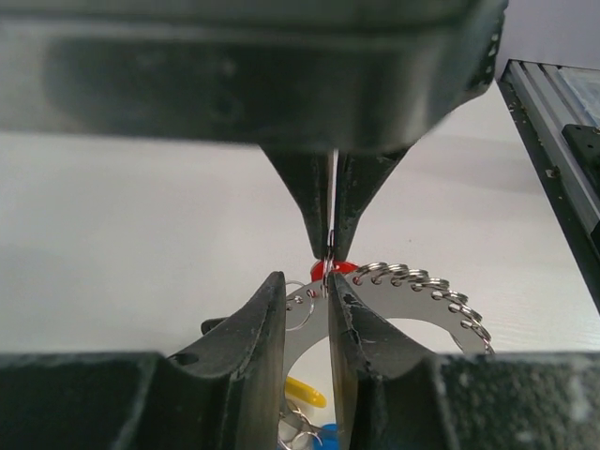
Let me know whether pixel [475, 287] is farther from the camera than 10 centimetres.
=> yes
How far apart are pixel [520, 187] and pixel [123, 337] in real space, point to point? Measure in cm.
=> My estimate is 38.2 centimetres.
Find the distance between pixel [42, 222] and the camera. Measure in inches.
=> Its depth is about 13.5 inches.
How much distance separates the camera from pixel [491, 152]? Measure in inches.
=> About 17.6 inches.
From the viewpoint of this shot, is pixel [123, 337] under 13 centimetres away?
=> no
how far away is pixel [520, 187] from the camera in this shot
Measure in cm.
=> It's roughly 40.1 centimetres from the lens.
